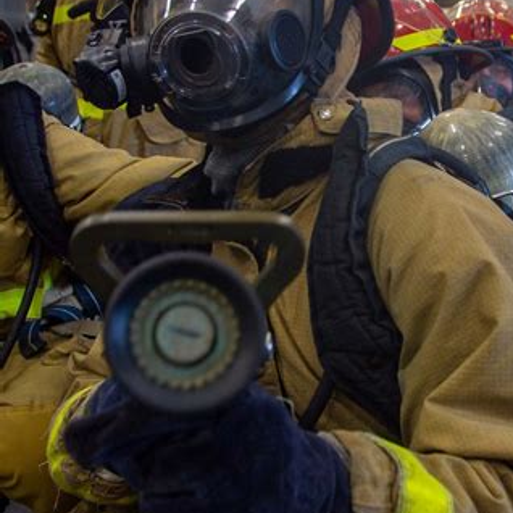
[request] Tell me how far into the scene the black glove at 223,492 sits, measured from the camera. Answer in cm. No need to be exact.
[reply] The black glove at 223,492 is at a depth of 59cm.
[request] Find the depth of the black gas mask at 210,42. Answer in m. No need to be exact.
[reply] The distance between the lens and the black gas mask at 210,42 is 0.90m.
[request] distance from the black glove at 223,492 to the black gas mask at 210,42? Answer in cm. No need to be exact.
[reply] As the crow flies, the black glove at 223,492 to the black gas mask at 210,42 is 47cm.
